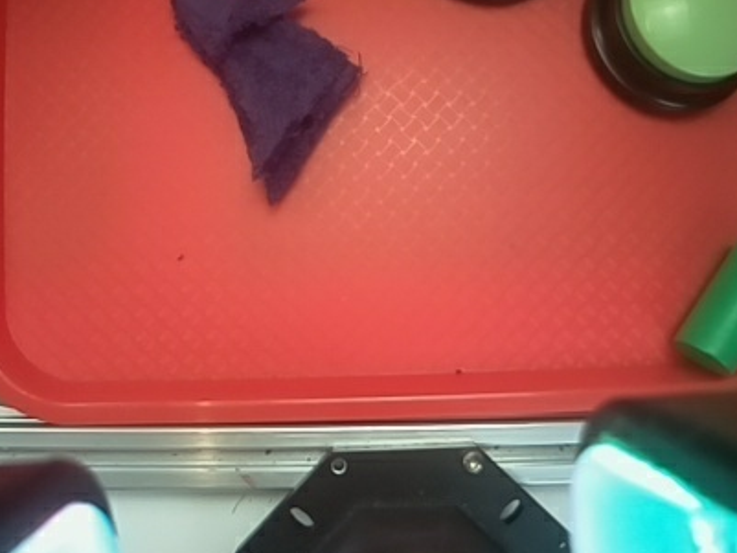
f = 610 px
Query: Where in the image can you see the dark purple terry cloth rag?
Result: (263, 70)
Query: In the actual world, pixel (704, 203) is how far from the green dome at (691, 10) (centimetres)?
Result: 9.4
Query: What depth does the camera see the small green cylinder at (centimetres)?
Result: 27.9
Query: Camera distance of pixel (258, 114) (centimetres)?
Result: 27.9
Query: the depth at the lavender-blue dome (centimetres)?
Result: Not in the image
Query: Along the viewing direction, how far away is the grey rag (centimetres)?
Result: Not found
Query: Where in the image do you see the red plastic tray, and how far from the camera (in centimetres)?
Result: (399, 346), 29.0 cm
